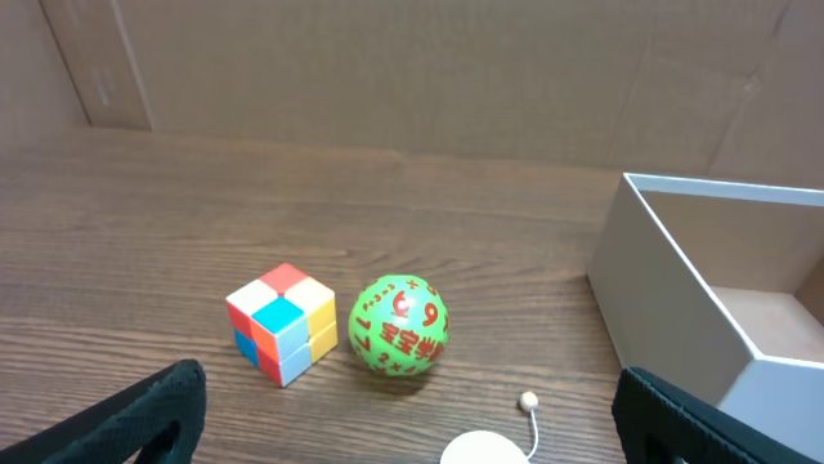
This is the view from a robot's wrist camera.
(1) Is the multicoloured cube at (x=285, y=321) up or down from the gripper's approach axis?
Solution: down
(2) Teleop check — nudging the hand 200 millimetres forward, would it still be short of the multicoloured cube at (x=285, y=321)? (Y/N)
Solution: N
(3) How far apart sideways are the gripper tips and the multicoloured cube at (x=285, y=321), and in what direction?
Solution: left 77 millimetres
